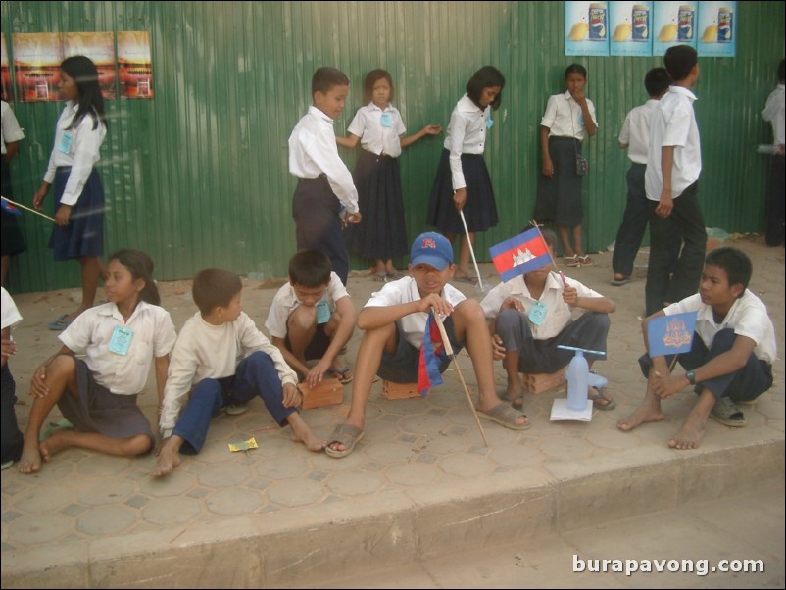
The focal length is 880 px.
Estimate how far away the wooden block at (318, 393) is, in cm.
468.4
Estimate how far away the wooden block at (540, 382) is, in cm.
486.5
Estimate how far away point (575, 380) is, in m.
4.45
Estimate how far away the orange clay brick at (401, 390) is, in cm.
484.0
